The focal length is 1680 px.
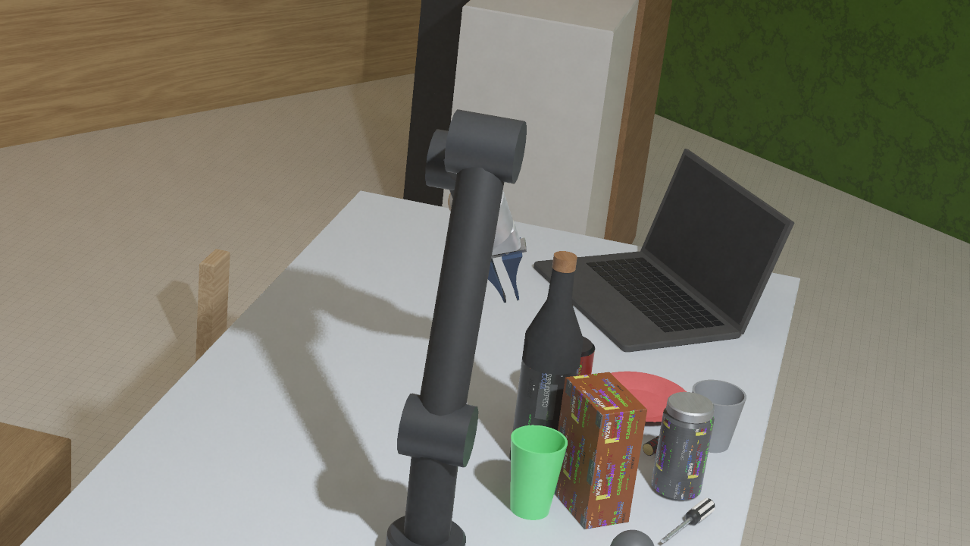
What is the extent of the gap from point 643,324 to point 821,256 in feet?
9.09

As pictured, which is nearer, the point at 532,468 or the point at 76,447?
the point at 532,468

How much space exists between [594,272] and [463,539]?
0.89 meters

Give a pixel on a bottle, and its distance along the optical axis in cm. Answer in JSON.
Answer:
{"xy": [549, 350], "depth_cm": 215.1}

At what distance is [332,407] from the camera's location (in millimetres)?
2330

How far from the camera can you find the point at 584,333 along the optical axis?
8.618ft

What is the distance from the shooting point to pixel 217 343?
2465mm

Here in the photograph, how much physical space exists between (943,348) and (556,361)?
2.88 m

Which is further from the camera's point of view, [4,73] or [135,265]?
[4,73]

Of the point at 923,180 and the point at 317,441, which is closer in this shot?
the point at 317,441

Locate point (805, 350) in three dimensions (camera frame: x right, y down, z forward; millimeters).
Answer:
(888, 216, 4664)

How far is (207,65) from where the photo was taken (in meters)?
5.84

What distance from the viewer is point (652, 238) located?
9.498 ft

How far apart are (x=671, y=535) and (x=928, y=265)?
3.45 metres

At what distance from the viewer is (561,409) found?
2.15 meters

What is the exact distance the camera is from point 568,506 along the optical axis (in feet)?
7.05

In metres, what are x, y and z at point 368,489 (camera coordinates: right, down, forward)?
(-0.149, 0.276, 2.148)

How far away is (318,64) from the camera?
619.4cm
